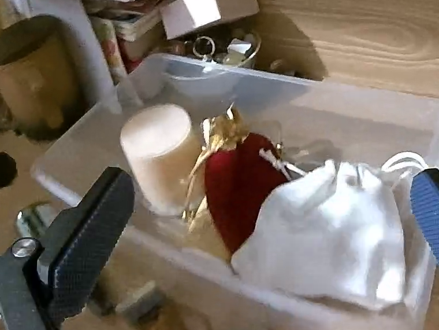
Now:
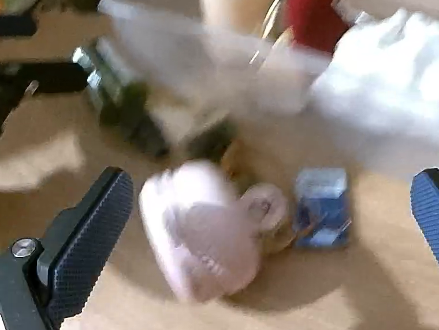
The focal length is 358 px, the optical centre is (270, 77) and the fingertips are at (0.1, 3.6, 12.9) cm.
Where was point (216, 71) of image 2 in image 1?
[143, 240]
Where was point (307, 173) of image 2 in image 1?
out of view
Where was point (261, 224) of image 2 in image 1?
out of view
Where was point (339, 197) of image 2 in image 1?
out of view
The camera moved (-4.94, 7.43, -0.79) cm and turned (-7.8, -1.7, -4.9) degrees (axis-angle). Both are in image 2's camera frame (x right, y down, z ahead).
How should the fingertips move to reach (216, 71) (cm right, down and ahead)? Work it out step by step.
Same point in image 1: (143, 240)
Lens distortion: too large to triangulate
Depth ~ 21.0 cm
Right of the camera = (x - centre x) * depth / focal length = (216 - 270) * 21.0 / 358 = -3.2 cm
Down from the camera = (y - centre y) * depth / focal length = (71 - 77) * 21.0 / 358 = -0.4 cm
Offset = (right, down, depth) - fingertips = (-3.2, -0.4, 21.0) - (0.1, 3.6, 12.9) = (-3.3, -4.0, 8.1) cm
Between the fingers? no
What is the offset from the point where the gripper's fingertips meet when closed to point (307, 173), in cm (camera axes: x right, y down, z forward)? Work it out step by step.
Same point in image 1: out of view, so can't triangulate
Depth ~ 19.9 cm
Right of the camera ~ 2.1 cm
Down from the camera ~ 5.5 cm
Offset = (right, down, depth) - fingertips = (2.1, 5.5, 19.9) - (0.1, 3.6, 12.9) = (2.0, 1.9, 7.0) cm
Between the fingers? no
